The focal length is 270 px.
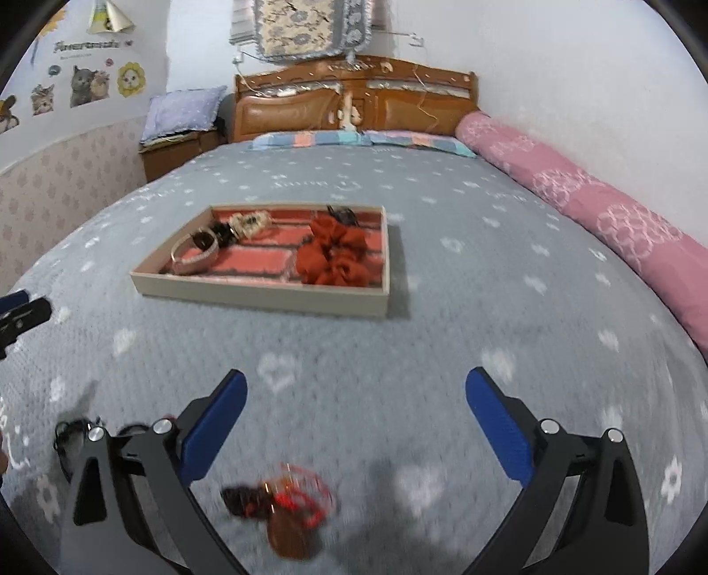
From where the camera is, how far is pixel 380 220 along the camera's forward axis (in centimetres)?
45.5

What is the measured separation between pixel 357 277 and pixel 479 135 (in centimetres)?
151.2

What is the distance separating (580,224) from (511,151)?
63.1 centimetres

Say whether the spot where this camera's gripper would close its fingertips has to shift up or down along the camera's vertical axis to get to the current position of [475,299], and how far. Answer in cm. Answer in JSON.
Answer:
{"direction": "up", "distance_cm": 2.6}

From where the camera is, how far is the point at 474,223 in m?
0.486

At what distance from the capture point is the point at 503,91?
116.3cm

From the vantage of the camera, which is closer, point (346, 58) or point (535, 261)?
point (535, 261)

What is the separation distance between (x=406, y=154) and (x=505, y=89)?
89.5 cm

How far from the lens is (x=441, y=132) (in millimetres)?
1551

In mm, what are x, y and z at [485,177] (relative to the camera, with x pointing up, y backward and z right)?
(438, -901, 502)

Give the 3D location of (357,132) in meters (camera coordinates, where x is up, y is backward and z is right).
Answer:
(0.907, -1.384, 0.012)

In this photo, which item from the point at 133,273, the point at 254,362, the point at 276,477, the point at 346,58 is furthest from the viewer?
the point at 346,58

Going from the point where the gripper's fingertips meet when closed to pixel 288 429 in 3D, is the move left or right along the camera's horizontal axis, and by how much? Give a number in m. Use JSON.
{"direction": "left", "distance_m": 0.050}

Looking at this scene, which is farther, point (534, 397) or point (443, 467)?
point (534, 397)

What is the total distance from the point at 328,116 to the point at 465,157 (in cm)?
94.5

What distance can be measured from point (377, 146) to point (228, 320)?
1372 millimetres

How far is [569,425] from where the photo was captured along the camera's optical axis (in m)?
0.156

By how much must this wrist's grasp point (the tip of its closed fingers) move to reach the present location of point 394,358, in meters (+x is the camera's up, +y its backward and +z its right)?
(-0.023, -0.105, 0.034)

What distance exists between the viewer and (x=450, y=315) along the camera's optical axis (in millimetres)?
278

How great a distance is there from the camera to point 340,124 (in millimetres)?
1605

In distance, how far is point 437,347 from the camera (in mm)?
242

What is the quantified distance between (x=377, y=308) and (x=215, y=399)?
0.650ft

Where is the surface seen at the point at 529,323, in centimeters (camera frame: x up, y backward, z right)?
(-3.7, -26.3, 19.7)

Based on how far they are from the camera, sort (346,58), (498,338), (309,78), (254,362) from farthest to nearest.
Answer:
(309,78) > (346,58) > (498,338) > (254,362)

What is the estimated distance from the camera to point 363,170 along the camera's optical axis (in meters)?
0.828

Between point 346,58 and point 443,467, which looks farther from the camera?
point 346,58

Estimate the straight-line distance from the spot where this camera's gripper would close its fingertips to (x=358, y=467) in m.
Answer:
0.085
